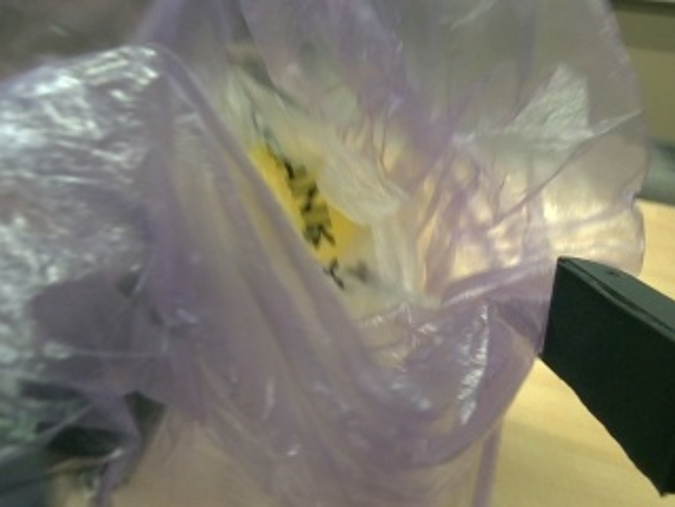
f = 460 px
What's the camera depth reading for the point at column 631, row 296? About 7.4 cm
What's the camera depth reading for the point at column 604, row 406? About 7.6 cm
What's the camera depth reading for the point at column 657, row 345? About 6.6 cm
What's the camera depth reading for the point at column 642, row 457? About 6.8 cm
What's the camera depth reading for the point at column 667, row 248? About 34.7 cm
